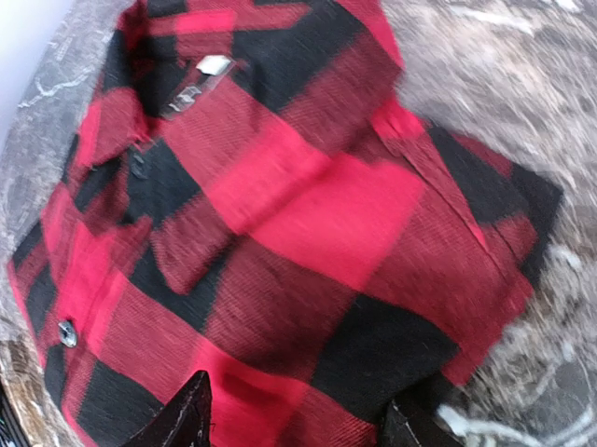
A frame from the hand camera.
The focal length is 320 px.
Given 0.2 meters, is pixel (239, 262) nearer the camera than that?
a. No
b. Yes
b.
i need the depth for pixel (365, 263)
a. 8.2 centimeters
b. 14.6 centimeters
a.
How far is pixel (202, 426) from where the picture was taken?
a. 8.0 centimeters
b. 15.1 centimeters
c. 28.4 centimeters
a.
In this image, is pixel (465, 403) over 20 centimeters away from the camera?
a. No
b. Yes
a.
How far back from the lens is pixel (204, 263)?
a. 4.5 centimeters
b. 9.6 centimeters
b.
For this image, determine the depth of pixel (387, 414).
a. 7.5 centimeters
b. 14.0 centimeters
a.
